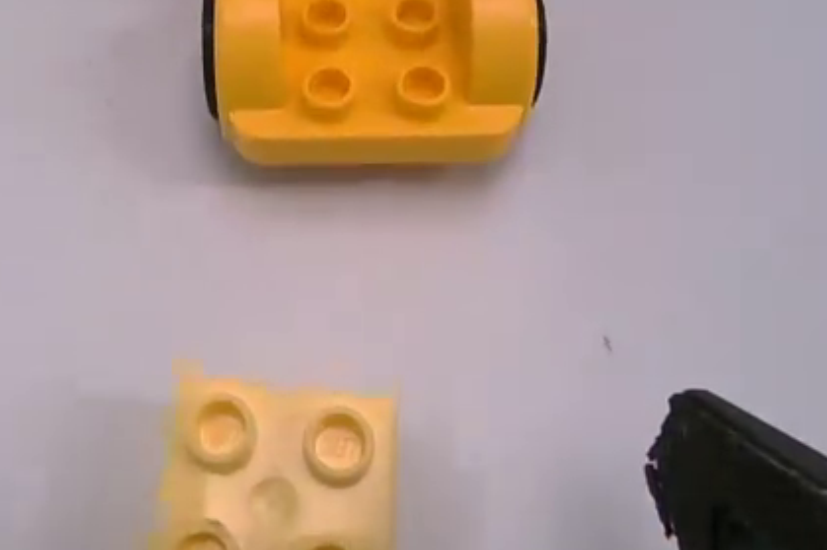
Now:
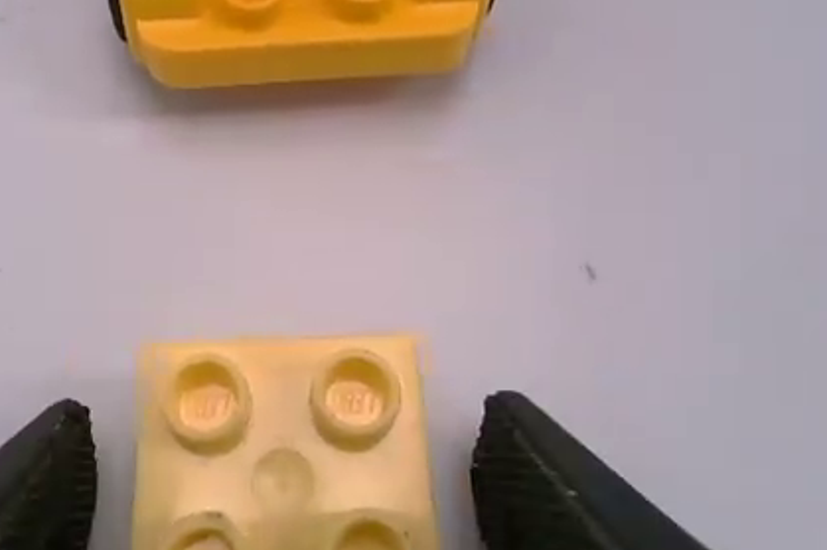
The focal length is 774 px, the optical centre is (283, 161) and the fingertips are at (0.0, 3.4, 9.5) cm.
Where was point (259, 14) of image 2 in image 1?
[334, 111]
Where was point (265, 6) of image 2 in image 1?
[339, 105]
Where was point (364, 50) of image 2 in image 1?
[421, 143]
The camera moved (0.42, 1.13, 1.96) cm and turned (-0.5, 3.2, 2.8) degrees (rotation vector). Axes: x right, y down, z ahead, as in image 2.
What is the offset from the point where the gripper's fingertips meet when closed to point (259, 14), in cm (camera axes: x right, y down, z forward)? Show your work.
Same point in image 1: (334, 111)
Lens distortion: small
Without the rotation = (334, 111) rotated by (0.5, -3.2, -2.8) degrees = (288, 103)
Shift in y = 103 - 14 = 89 px
Pixels from centre = 103 - 161 = -58 px
Depth = (focal length · move down - pixels from centre · move ahead) / shift = (774 · 1.13 - (-58) · 1.96) / 89 = (874.62 - (-113.68)) / 89 = 988.3 / 89 = 11.1 cm
Right of the camera = (x - centre x) · depth / focal length = (259 - 283) · 11.1 / 774 = -0.3 cm
Down from the camera = (y - centre y) · depth / focal length = (14 - 161) · 11.1 / 774 = -2.1 cm
From the fingertips = (right, down, depth) - fingertips = (-0.3, -2.1, 11.1) - (0.0, 3.4, 9.5) = (-0.3, -5.5, 1.6) cm
Between the fingers? no
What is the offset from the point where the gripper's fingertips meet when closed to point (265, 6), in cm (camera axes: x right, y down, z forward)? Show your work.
Same point in image 1: (339, 105)
Lens distortion: small
Without the rotation = (339, 105) rotated by (0.5, -3.2, -2.8) degrees = (293, 97)
Shift in y = 97 - 6 = 91 px
Pixels from centre = 97 - 161 = -64 px
Depth = (focal length · move down - pixels from centre · move ahead) / shift = (774 · 1.13 - (-64) · 1.96) / 91 = (874.62 - (-125.44)) / 91 = 1000.06 / 91 = 11.0 cm
Right of the camera = (x - centre x) · depth / focal length = (265 - 283) · 11.0 / 774 = -0.3 cm
Down from the camera = (y - centre y) · depth / focal length = (6 - 161) · 11.0 / 774 = -2.2 cm
From the fingertips = (right, down, depth) - fingertips = (-0.3, -2.2, 11.0) - (0.0, 3.4, 9.5) = (-0.3, -5.6, 1.5) cm
Between the fingers? no
